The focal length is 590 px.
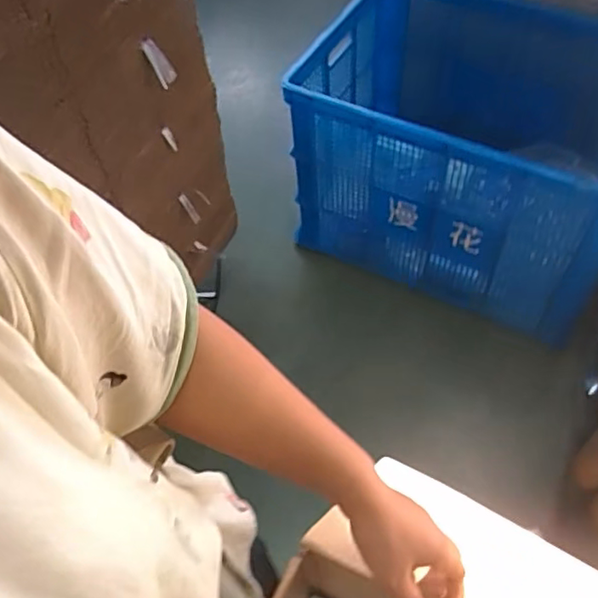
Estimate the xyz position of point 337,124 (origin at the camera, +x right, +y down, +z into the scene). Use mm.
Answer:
(82, -364, 1261)

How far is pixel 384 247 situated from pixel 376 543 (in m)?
1.153

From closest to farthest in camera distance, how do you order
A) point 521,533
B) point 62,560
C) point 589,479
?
1. point 62,560
2. point 521,533
3. point 589,479

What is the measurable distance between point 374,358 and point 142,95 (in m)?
0.848

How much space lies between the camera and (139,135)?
984 millimetres

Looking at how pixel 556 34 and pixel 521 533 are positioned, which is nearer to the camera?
pixel 521 533

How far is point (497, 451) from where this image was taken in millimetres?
1294

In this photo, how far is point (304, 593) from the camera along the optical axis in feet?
1.894

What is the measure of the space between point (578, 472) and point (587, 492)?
0.042 meters

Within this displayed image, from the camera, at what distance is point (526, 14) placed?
1.415 meters

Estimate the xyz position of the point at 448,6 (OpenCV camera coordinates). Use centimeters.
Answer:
(36.6, -70.9, 146.9)

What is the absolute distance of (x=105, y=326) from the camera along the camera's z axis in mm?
265

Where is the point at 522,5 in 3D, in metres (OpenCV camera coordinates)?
(0.529, -0.690, 1.416)

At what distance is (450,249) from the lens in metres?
1.391

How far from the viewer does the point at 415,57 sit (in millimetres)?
1571

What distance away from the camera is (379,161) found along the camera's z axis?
4.255ft

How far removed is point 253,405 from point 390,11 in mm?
1384

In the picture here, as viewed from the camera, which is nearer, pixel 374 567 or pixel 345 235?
pixel 374 567

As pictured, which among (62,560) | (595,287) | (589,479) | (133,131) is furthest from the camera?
(595,287)

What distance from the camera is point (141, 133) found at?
0.986 metres

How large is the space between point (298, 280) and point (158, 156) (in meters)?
0.672

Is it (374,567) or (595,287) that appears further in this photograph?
(595,287)

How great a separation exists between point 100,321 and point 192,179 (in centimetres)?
91.4
